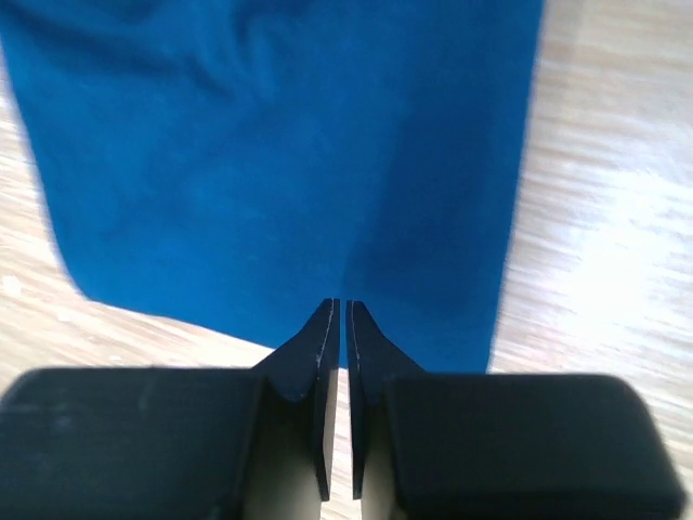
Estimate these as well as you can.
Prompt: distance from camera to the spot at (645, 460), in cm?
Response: 3.0 cm

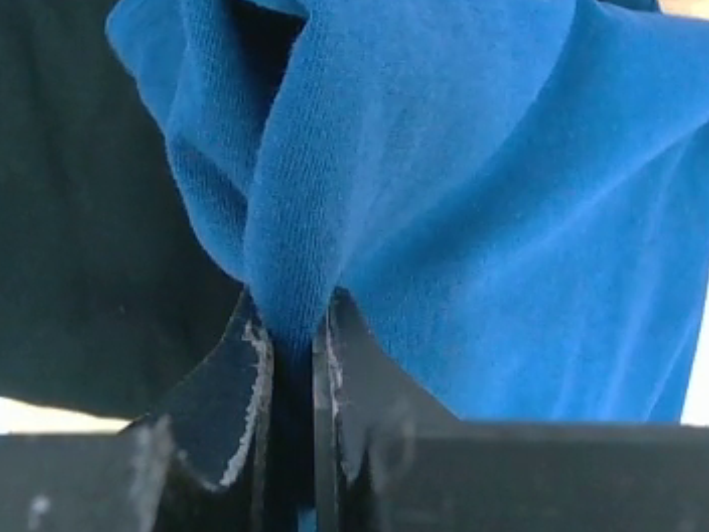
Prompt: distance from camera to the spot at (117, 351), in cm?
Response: 30.1 cm

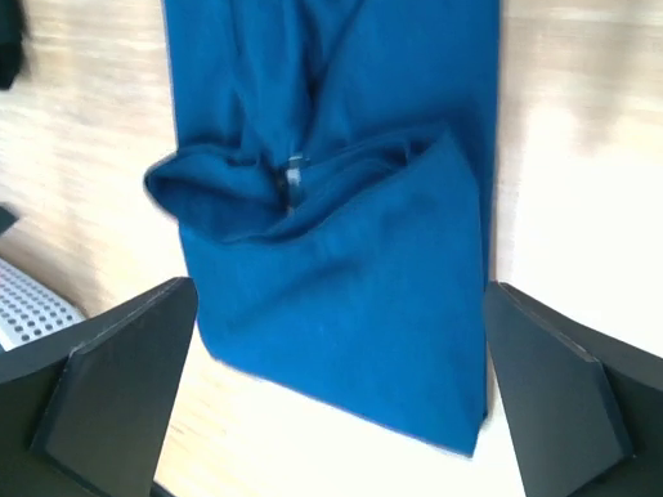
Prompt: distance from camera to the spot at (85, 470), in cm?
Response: 9.0 cm

